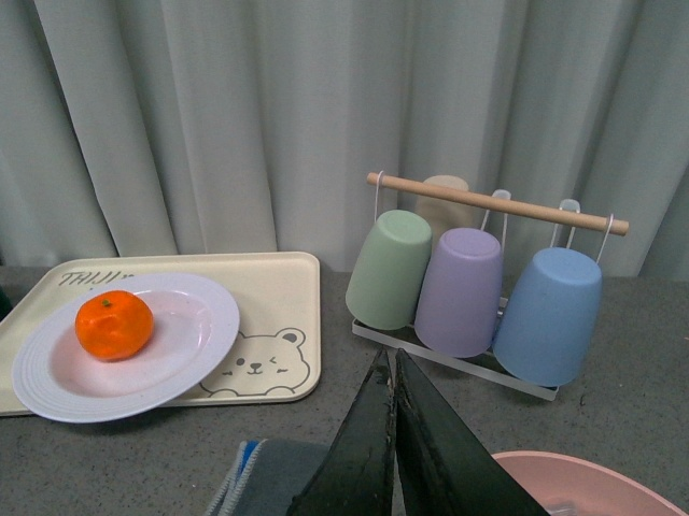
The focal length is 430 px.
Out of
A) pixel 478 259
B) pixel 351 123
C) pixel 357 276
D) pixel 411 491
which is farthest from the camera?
pixel 351 123

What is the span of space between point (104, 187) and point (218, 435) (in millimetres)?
354

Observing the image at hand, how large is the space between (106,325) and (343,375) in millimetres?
249

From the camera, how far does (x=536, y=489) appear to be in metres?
0.273

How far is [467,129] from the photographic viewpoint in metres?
0.515

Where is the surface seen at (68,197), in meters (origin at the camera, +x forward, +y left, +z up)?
(0.561, 0.365, 0.087)

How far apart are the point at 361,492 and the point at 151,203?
0.590m

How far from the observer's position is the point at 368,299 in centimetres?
42.6

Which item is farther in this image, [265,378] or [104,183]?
[104,183]

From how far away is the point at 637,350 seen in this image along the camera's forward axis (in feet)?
1.594

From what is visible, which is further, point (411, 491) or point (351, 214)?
point (351, 214)

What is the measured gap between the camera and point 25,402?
0.376 metres

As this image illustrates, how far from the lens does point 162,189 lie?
58.5 centimetres

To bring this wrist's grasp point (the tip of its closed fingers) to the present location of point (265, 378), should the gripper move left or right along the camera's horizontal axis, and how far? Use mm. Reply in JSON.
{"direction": "left", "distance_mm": 91}

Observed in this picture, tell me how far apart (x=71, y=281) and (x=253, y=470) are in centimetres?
42.6

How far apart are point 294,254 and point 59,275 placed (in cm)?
33.5

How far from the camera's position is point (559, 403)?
421 mm

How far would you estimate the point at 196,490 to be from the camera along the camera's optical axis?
1.133ft

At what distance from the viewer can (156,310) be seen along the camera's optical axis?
1.728 feet

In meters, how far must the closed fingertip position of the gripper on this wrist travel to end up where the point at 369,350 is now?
0.392

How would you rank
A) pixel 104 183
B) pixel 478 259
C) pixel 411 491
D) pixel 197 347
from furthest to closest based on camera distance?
pixel 104 183 > pixel 197 347 > pixel 478 259 > pixel 411 491

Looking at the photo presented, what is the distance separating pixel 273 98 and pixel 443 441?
0.507 meters

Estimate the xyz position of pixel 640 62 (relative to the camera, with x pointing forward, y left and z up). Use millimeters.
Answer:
(502, -349, 238)

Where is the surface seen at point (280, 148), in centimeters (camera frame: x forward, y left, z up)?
(54.5, 8.2, 14.6)

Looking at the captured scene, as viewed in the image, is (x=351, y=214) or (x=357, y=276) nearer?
(x=357, y=276)

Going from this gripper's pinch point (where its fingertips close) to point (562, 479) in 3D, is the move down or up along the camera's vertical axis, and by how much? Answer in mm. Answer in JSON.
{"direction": "down", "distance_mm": 114}

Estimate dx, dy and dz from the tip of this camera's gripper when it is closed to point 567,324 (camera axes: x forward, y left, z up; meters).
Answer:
(0.238, -0.169, -0.026)
